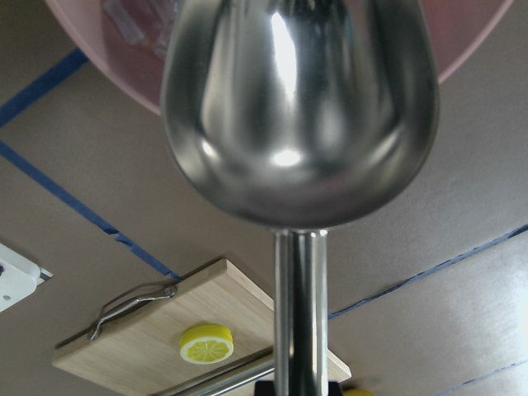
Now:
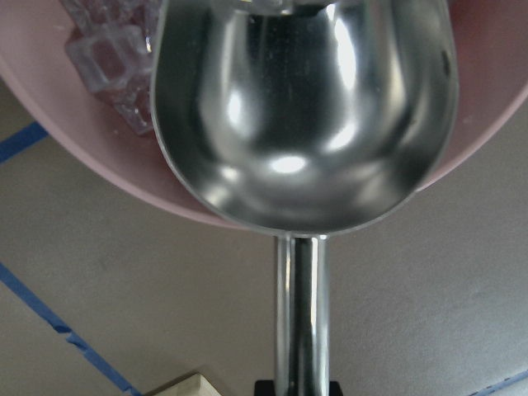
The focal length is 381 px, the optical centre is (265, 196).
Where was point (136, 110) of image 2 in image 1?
hidden
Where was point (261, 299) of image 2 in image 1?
hidden
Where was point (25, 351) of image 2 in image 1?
[83, 250]
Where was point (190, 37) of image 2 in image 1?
moved
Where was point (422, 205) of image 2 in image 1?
hidden
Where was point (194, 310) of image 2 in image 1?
[218, 209]
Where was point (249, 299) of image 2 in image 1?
hidden
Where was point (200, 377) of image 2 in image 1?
[226, 261]
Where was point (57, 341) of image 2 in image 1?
[108, 240]
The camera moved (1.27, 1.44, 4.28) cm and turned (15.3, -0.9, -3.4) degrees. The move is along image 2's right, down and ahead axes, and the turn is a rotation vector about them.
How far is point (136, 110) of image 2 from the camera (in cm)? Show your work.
Match in image 1: hidden, so can't triangulate
Depth by eye ≈ 15.8 cm
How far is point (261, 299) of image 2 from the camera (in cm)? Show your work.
Match in image 1: hidden, so can't triangulate
Depth by eye ≈ 28.7 cm
